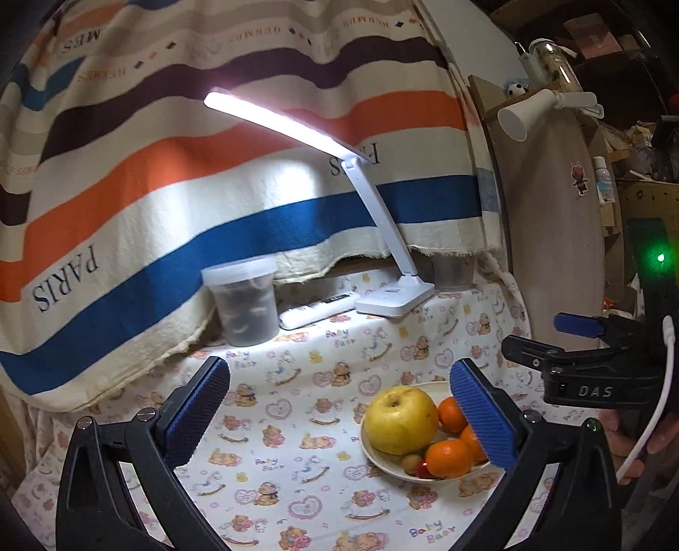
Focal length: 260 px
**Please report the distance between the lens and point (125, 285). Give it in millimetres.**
227 mm

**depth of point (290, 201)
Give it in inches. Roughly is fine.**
13 in

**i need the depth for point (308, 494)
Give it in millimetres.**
213 mm

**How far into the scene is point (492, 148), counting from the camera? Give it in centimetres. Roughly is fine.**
39 cm

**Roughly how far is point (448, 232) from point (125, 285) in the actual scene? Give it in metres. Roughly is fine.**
0.43 m

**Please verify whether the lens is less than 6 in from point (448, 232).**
No

